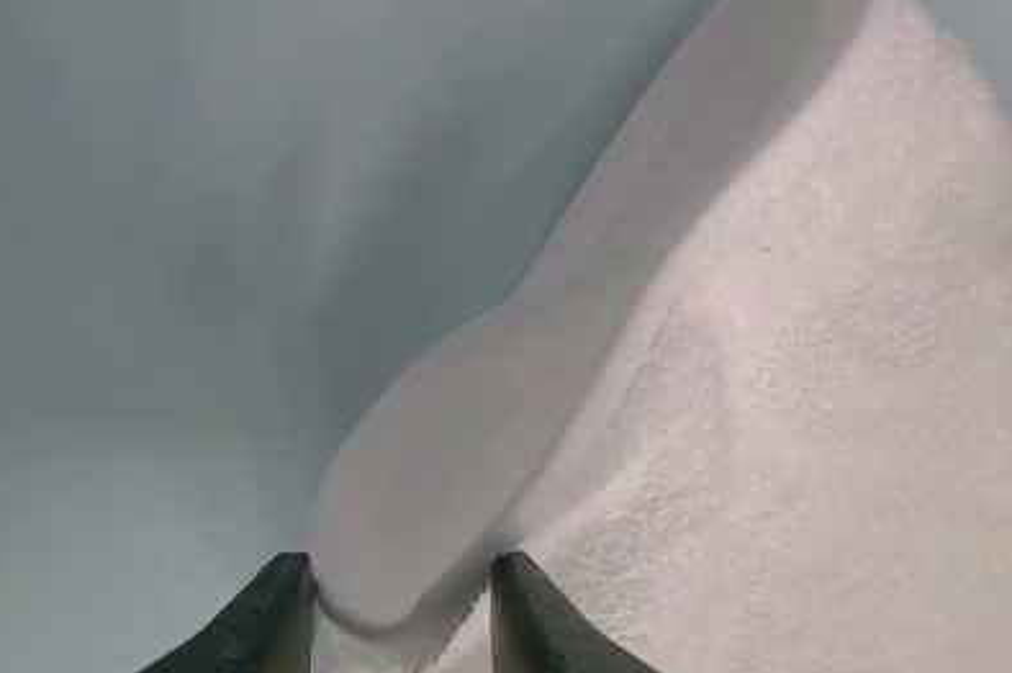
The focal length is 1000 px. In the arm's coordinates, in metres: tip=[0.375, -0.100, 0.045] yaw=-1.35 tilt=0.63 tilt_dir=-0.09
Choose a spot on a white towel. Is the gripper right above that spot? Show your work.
White towel: at (815, 409)
Spot straight below the gripper: (398, 570)
Gap right in the picture ≈ 0.079 m
Gap up in the picture ≈ 0.016 m
Picture right, in the arm's axes = (cos(yaw), sin(yaw)) = (cos(-1.35), sin(-1.35)) = (0.219, -0.976)
Picture up, in the arm's axes = (-sin(yaw), cos(yaw)) = (0.976, 0.219)
Move = gap right × picture right + gap up × picture up = 0.079 × (0.219, -0.976) + 0.016 × (0.976, 0.219) = (0.033, -0.074) m
New position = tip + move = (0.375, -0.100) + (0.033, -0.074) = (0.408, -0.174) m
Length of the move = √(0.033² + (-0.074)²) = 0.081 m
Lined up (within 0.02 m)? 0.081 ≥ 0.02, so no
